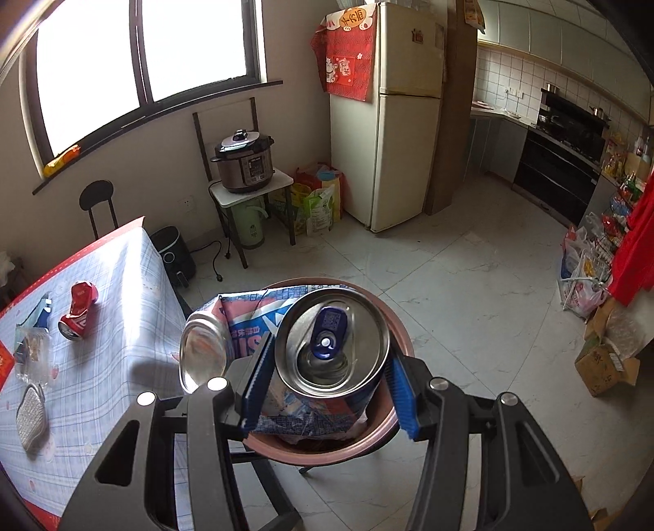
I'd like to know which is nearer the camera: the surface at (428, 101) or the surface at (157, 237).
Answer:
I'd say the surface at (428, 101).
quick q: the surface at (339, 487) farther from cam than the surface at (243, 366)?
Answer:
yes
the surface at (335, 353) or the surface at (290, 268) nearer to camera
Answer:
The surface at (335, 353) is nearer.
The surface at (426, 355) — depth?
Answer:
The depth is 98.6 centimeters.
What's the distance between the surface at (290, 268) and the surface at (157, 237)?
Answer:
Somewhere around 82.2 centimeters.
